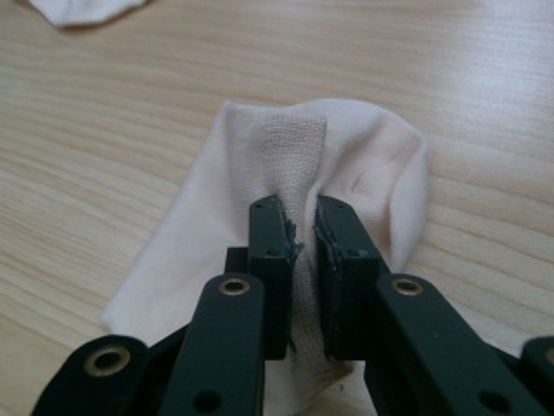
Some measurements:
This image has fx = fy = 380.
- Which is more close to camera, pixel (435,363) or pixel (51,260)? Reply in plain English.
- Looking at pixel (435,363) and pixel (51,260), what sits nearer the lens is pixel (435,363).
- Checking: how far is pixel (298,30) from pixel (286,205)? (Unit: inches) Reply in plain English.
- distance from pixel (298,30) to pixel (286,205) is roughly 4.9 in
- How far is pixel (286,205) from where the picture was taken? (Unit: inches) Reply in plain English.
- The estimated depth of pixel (286,205) from the camera is 3.9 in.
